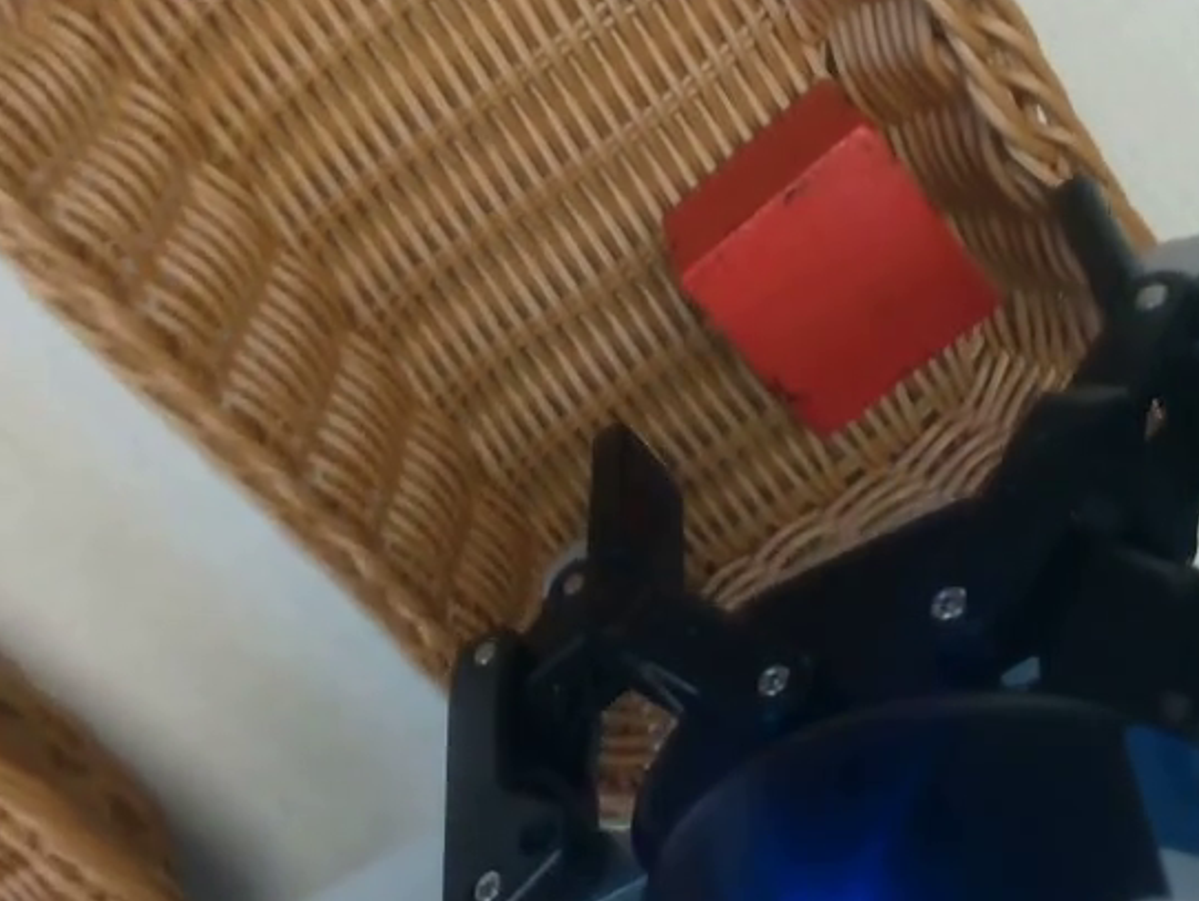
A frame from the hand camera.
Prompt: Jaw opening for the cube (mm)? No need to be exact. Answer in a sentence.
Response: To grasp the cube, the gripper must open about 49 mm.

